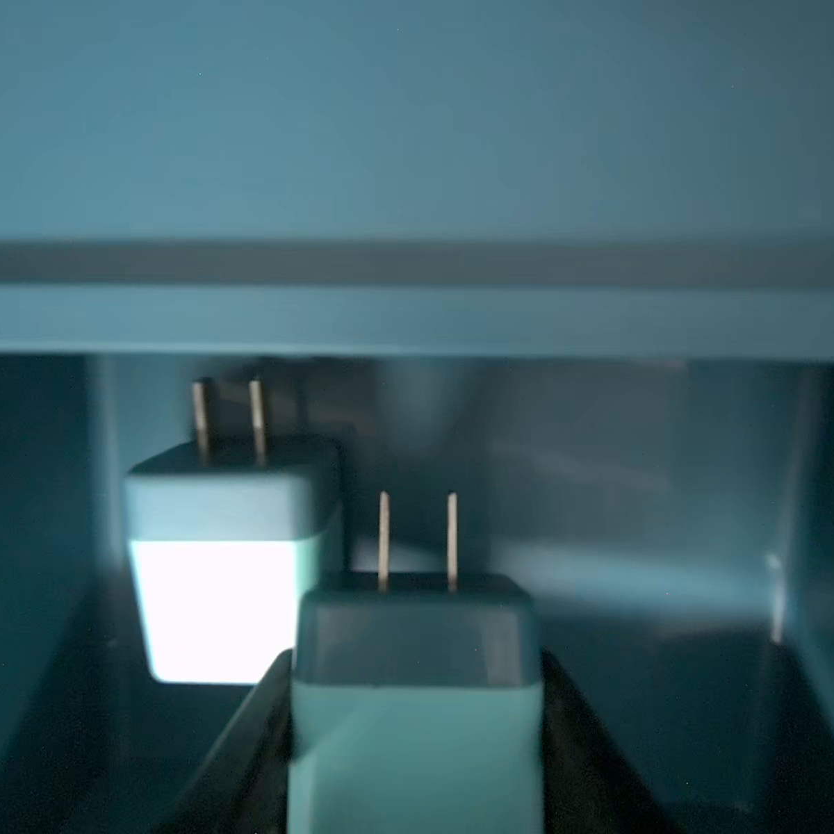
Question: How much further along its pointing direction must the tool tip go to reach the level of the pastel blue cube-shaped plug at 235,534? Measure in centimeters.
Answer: 1.0

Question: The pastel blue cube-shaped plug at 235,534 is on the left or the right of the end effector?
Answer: left

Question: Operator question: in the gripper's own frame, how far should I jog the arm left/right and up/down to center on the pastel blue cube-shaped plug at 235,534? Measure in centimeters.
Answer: 3.8 left, then 2.6 up

